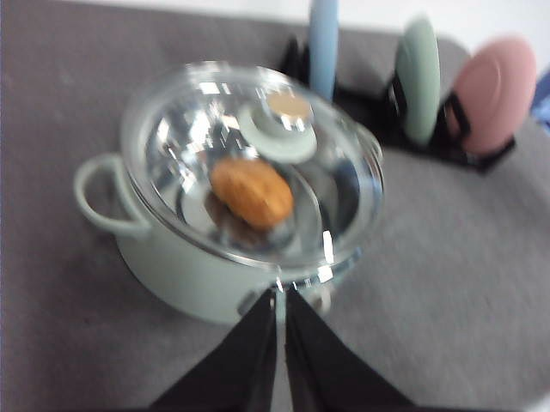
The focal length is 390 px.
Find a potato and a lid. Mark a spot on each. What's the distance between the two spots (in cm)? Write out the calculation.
Potato: at (247, 184), depth ≈ 38.2 cm
Lid: at (207, 113), depth ≈ 41.3 cm
Difference in the image plane ≈ 8.9 cm
Depth difference = 41.3 - 38.2 = 3.1 cm
Straight-line distance = √(difference in the image plane² + depth difference²) = √(8.9² + 3.1²) = 9.4 cm
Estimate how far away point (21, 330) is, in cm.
33.5
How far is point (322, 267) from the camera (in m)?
0.31
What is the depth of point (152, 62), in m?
0.60
